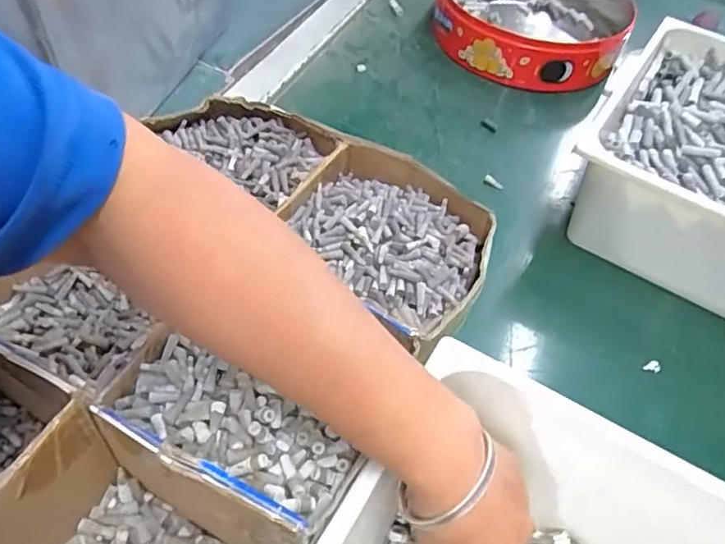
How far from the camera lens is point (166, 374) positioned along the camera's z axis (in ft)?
1.036

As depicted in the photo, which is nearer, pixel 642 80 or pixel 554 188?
pixel 642 80

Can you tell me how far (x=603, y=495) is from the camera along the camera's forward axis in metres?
0.342

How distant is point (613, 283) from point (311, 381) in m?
0.378

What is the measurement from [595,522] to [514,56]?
508 millimetres

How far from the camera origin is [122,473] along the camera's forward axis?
35.2cm

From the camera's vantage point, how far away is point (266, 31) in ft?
2.415

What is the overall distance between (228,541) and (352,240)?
19.9 cm

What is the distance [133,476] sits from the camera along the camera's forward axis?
35.5 centimetres

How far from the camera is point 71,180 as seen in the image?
201 millimetres

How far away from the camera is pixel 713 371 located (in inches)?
18.94

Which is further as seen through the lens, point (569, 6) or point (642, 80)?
point (569, 6)

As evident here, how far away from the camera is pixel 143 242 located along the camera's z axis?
225mm

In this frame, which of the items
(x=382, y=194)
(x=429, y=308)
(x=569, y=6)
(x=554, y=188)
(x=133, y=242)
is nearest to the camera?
(x=133, y=242)

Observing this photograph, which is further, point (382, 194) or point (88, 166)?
point (382, 194)

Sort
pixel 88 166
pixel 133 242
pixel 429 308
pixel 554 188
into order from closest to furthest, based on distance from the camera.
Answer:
pixel 88 166 → pixel 133 242 → pixel 429 308 → pixel 554 188

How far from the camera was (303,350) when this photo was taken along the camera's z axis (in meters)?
0.250

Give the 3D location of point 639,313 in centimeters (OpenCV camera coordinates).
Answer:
(23.9, 3.5, 51.3)

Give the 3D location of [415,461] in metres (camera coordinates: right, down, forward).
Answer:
(0.024, 0.087, 0.271)

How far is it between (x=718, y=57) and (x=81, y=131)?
61.4cm

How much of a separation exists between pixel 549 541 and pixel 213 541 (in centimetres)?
20.7

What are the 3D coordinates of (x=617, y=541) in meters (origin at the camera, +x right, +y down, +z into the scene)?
(0.154, 0.163, 0.359)

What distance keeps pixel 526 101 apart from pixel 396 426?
0.537 meters
